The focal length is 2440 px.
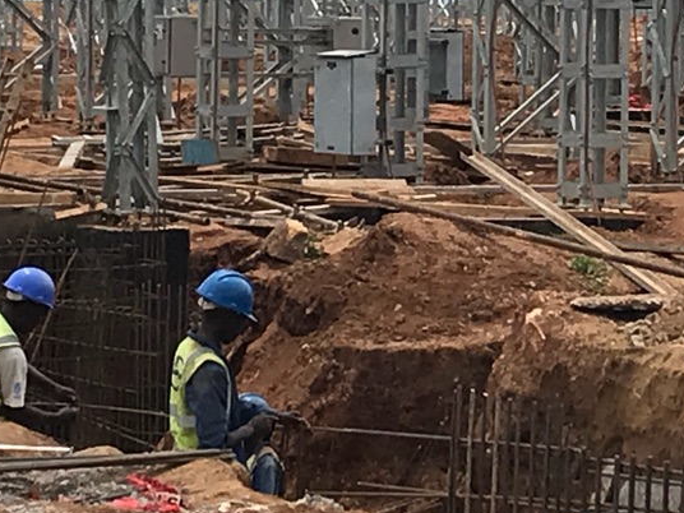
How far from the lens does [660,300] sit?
17602mm

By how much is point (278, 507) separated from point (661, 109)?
2102 centimetres

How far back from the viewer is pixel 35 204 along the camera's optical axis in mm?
19868

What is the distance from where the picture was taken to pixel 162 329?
17.6 m

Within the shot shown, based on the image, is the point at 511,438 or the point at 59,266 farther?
the point at 59,266

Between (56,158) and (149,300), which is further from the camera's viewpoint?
(56,158)

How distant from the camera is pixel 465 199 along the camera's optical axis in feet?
79.6

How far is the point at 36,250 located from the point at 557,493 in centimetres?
723

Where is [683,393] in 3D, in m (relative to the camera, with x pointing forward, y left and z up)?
(15.35, -2.15, -0.87)

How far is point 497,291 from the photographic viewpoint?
1920 cm

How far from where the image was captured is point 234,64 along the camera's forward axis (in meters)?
29.6

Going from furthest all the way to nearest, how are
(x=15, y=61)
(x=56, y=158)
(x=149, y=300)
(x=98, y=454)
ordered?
(x=15, y=61), (x=56, y=158), (x=149, y=300), (x=98, y=454)

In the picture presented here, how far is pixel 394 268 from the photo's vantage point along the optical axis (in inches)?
765

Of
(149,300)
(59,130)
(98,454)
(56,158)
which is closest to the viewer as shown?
(98,454)

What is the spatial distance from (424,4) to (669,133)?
3367mm

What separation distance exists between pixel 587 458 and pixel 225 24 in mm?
21031

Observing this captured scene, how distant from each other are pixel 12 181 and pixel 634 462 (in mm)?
12925

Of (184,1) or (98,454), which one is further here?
(184,1)

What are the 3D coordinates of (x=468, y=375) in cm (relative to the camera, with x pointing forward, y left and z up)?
(1820, -94, -89)

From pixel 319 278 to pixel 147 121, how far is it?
2245 millimetres

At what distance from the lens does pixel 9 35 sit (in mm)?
55609

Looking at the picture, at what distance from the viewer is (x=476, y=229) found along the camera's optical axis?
21.5 meters

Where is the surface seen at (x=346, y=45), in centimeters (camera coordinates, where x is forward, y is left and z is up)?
(3048, -5, 264)
